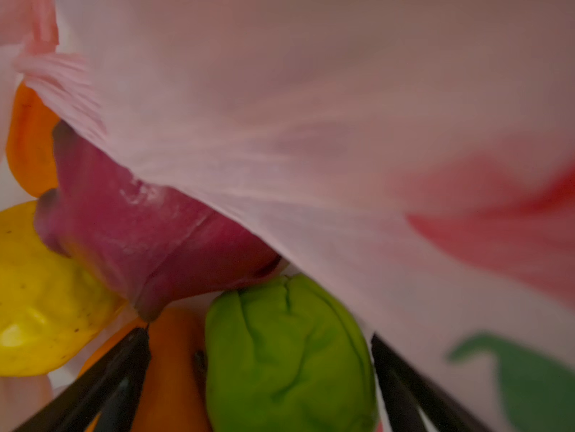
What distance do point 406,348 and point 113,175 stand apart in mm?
141

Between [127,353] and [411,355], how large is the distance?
124 mm

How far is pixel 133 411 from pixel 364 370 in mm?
81

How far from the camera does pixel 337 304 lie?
0.317ft

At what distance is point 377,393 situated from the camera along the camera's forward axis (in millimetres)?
95

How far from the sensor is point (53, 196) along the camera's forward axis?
0.072 m

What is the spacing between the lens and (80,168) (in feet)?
0.214

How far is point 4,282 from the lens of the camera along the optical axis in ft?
0.281

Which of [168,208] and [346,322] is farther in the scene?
[346,322]

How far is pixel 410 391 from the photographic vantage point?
0.260 ft

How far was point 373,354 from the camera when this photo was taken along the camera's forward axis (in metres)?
0.100

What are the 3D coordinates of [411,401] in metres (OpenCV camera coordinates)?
(0.037, 0.053, 0.081)

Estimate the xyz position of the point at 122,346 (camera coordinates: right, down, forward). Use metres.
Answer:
(-0.057, 0.042, 0.078)

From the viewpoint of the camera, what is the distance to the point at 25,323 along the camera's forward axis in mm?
86

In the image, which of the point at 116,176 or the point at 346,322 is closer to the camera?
the point at 116,176

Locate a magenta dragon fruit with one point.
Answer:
(145, 239)

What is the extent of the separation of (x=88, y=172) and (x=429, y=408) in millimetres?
114
